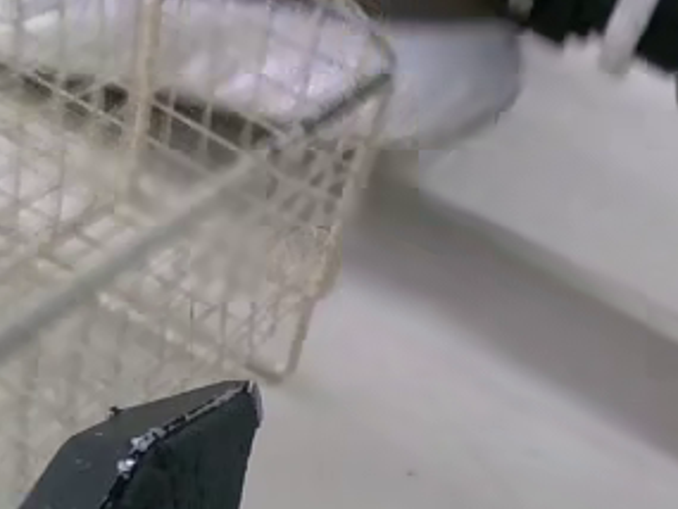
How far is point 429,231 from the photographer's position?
0.366 meters

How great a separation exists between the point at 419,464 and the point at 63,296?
14.4 cm

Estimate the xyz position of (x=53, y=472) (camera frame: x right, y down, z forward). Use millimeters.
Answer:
(-22, 17, 78)

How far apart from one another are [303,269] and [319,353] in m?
0.039

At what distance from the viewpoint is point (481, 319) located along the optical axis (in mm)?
331

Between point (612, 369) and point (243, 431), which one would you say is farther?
point (612, 369)

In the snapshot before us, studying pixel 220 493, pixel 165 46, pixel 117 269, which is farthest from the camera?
pixel 165 46

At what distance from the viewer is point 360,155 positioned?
0.232 metres

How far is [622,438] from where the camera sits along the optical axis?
30.0 centimetres

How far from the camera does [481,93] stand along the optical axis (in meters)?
0.329

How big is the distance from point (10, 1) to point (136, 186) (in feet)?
0.212

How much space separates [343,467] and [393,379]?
4.2 centimetres

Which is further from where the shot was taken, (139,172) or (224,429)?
(139,172)

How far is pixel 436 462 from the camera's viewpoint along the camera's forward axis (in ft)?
0.901

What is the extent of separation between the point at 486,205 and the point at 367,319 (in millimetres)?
100

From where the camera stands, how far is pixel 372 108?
226 millimetres

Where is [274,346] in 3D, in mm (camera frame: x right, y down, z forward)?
(-19, 28, 294)

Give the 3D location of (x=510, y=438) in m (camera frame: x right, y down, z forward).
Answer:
(0.054, 0.058, 0.290)

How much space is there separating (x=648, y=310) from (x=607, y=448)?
87 millimetres

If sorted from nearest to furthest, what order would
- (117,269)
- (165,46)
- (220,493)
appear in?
(220,493) → (117,269) → (165,46)

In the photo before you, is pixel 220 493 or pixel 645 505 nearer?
pixel 220 493

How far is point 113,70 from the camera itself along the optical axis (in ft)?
0.969

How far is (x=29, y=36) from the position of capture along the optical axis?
0.297 m
